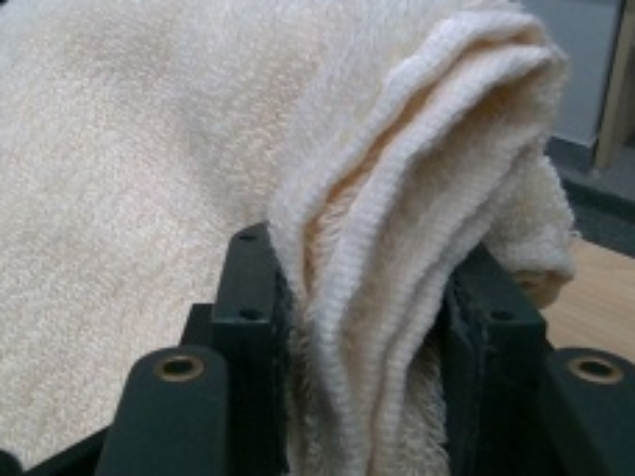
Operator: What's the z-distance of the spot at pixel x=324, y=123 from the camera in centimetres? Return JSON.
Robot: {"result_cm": 9}
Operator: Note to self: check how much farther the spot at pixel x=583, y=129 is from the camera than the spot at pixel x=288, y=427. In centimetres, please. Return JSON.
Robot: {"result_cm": 133}
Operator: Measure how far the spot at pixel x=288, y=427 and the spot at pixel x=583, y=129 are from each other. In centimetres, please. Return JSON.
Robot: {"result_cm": 150}
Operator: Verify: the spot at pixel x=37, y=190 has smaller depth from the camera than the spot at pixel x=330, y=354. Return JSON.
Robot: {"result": false}
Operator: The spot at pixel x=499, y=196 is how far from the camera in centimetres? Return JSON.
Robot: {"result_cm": 8}
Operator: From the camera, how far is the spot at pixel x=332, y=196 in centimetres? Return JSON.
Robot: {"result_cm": 8}
